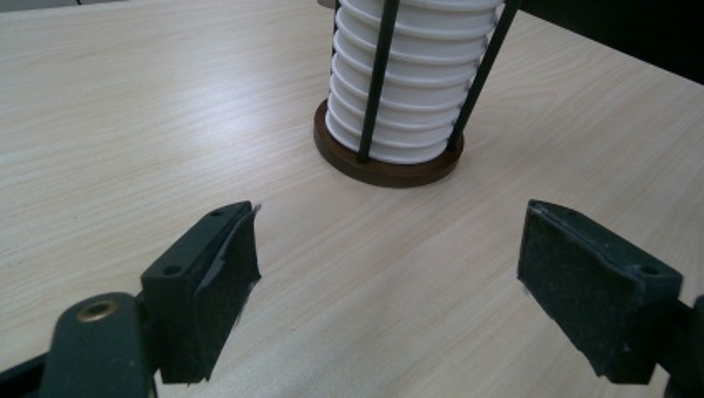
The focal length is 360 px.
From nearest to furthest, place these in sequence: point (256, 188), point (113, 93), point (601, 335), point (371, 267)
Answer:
point (601, 335) < point (371, 267) < point (256, 188) < point (113, 93)

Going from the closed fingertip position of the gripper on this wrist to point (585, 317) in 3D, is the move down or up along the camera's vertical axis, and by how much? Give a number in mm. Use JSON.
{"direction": "down", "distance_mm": 19}

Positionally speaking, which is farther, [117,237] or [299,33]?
[299,33]

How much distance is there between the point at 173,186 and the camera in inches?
8.16

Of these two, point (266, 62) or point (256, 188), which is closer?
point (256, 188)

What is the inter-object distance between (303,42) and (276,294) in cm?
27.6

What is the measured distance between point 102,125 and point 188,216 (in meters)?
0.11

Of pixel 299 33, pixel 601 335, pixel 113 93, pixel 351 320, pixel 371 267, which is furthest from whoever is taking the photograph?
pixel 299 33

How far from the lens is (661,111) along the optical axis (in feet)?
1.12

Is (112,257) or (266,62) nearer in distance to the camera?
(112,257)

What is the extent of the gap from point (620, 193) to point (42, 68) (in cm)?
43.8

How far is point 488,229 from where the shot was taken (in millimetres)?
212

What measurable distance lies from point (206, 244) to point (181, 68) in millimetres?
275

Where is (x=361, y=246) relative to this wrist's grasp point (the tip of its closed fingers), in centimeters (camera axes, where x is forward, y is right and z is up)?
(8.1, -0.5, -1.9)

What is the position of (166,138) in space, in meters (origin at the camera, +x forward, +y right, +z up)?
(0.235, -0.121, 0.039)

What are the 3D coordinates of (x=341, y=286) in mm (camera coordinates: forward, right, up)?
(175, -5, -43)

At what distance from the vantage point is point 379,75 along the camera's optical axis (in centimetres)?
17.7

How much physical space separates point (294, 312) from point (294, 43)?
11.05 inches

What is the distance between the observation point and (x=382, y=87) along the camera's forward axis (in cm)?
18.9

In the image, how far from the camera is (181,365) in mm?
68

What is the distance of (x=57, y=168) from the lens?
0.677ft

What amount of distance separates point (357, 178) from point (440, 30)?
96mm

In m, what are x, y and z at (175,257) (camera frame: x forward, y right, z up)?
(0.069, -0.034, -0.012)

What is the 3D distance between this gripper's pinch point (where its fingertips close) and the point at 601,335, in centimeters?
6.1

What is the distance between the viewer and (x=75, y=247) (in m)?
0.17

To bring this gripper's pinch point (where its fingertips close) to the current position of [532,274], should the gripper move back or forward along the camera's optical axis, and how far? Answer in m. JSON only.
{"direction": "back", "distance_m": 0.019}

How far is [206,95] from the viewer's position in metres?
0.28
